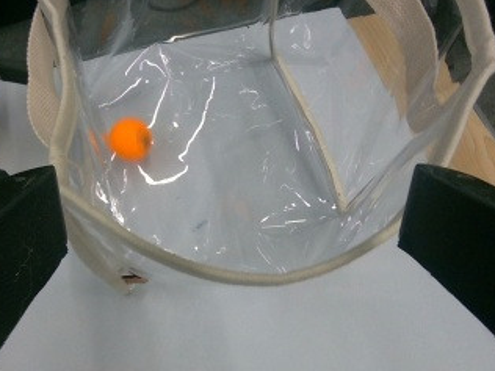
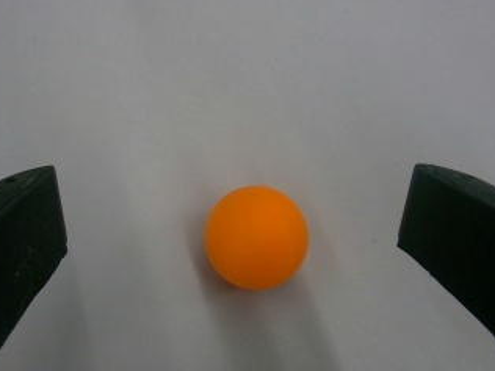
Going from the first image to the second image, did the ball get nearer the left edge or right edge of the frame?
Right edge
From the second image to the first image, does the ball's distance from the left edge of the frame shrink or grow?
Shrink
